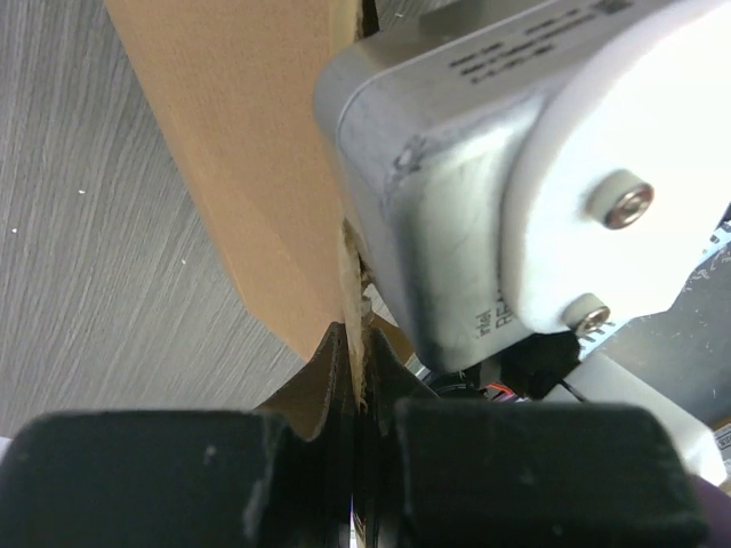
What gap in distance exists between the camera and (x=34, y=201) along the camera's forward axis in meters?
0.269

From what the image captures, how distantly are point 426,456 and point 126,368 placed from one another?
1.290 ft

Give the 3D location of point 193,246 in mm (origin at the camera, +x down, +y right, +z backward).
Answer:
(-20, -115, -299)

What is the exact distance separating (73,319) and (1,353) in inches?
2.88

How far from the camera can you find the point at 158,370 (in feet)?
1.219

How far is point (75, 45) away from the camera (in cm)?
21.9

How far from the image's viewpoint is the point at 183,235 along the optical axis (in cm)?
29.3

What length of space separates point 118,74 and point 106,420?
0.819ft

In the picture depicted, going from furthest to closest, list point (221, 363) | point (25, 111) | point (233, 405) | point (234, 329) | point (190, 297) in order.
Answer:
1. point (233, 405)
2. point (221, 363)
3. point (234, 329)
4. point (190, 297)
5. point (25, 111)

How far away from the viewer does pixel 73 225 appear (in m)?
0.281

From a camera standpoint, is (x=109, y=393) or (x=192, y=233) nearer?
(x=192, y=233)

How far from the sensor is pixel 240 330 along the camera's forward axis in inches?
13.82

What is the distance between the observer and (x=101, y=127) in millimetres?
245

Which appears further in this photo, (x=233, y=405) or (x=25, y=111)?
(x=233, y=405)

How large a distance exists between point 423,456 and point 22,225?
331mm

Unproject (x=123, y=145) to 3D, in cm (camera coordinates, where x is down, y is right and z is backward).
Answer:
(-7.4, -13.8, -25.3)

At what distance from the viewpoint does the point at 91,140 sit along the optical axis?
0.818ft

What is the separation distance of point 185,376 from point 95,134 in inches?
8.27

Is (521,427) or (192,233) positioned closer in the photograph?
(521,427)

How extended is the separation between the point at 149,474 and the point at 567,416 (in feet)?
0.108

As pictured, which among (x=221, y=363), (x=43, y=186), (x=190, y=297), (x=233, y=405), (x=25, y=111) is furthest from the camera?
(x=233, y=405)

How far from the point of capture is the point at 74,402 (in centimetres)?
38.8

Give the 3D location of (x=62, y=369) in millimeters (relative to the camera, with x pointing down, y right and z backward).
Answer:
(75, -247, -360)
